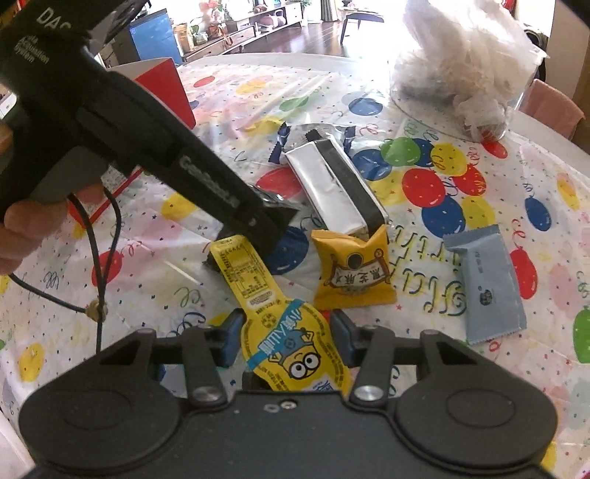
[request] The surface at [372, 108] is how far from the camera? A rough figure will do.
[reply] 31 centimeters
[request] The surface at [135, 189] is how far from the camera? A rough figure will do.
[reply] 28 centimeters
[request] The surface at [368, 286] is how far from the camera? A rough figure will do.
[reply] 17 centimeters
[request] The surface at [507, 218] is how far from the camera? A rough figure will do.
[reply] 20 centimeters
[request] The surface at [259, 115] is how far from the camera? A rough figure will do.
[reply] 32 centimeters
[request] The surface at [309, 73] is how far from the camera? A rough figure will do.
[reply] 39 centimeters
